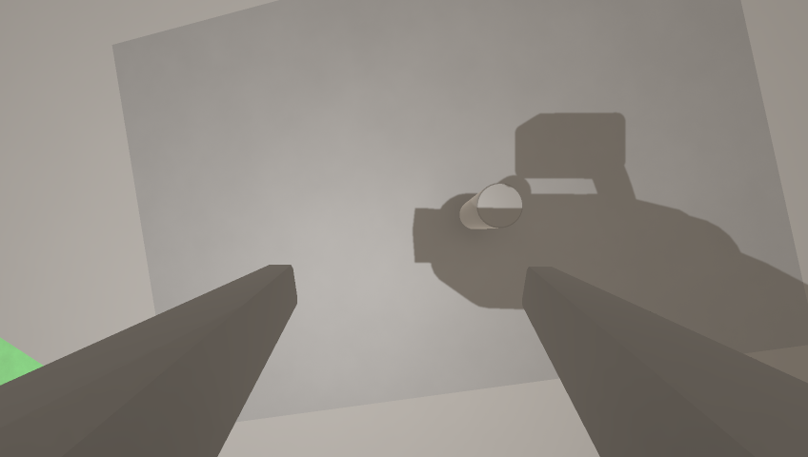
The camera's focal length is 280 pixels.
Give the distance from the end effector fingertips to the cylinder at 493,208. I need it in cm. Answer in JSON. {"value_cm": 7.9}
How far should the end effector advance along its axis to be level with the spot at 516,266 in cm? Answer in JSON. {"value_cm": 12.9}
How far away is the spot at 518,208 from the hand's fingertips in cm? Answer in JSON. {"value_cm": 8.7}
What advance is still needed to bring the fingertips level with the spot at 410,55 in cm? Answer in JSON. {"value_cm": 19.7}
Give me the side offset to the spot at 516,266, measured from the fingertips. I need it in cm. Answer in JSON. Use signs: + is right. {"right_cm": 9.0}
